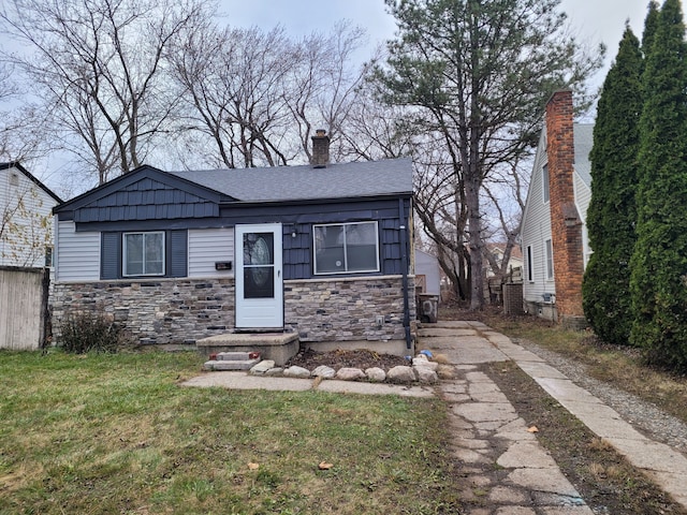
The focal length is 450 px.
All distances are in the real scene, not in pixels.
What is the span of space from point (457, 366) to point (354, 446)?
4131 millimetres

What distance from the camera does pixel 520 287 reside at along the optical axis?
16281mm

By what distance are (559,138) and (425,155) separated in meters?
9.03

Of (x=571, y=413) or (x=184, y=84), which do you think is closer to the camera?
(x=571, y=413)

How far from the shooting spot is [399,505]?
266cm

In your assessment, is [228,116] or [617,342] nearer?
[617,342]

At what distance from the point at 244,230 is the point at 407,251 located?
10.1 ft

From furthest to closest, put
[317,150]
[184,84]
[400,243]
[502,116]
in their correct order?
[184,84]
[502,116]
[317,150]
[400,243]

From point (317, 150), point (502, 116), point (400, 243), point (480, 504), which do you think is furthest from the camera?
point (502, 116)

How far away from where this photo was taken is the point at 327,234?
326 inches

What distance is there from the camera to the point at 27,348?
8.48m

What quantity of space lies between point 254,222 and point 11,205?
11.8m

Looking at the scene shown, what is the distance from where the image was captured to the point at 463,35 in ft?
49.9

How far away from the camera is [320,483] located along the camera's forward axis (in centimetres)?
293

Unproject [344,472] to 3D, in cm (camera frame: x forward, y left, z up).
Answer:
(310, 0, -149)

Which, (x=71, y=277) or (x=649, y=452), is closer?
(x=649, y=452)

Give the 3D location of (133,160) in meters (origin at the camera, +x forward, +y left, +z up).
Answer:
(18.47, 8.63, 3.99)

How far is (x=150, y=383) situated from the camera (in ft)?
18.5

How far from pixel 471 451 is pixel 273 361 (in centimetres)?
390

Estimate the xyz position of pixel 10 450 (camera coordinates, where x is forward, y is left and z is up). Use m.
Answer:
(3.43, 2.55, -1.47)

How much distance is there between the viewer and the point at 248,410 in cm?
449

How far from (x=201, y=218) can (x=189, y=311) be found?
1790 mm

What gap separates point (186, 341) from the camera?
8516mm
